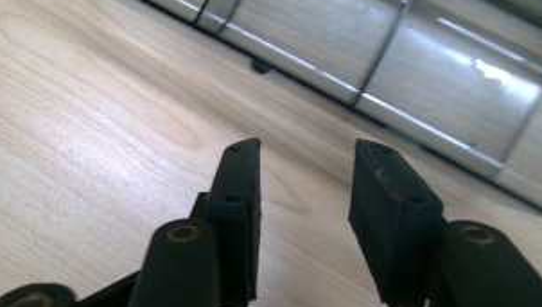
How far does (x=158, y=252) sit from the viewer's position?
66mm

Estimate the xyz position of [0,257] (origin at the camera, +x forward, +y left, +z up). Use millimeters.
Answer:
(166, 115, -44)

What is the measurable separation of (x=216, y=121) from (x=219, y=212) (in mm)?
86

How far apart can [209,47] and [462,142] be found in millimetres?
104

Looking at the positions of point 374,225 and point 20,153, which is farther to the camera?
point 20,153

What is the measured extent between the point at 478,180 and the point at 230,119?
0.319 ft

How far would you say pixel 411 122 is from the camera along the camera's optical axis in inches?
5.80

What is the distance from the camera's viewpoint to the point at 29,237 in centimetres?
16.4

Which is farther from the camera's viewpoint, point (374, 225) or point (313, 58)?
point (313, 58)

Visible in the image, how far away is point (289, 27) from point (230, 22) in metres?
0.024

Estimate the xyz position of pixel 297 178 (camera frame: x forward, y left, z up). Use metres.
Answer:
(0.152, -0.010, -0.010)

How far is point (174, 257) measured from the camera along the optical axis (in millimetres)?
65

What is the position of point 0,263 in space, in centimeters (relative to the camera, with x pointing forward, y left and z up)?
(16.6, 11.5, -4.7)

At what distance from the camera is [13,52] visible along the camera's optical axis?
0.545ft

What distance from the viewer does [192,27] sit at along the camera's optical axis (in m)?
0.157

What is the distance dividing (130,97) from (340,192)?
0.305 ft

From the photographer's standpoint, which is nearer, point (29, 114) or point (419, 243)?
point (419, 243)

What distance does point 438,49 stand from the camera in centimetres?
14.6

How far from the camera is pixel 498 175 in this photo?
14.4 centimetres

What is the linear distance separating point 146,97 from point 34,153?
0.177ft

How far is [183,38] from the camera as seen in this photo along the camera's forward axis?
15.8 cm
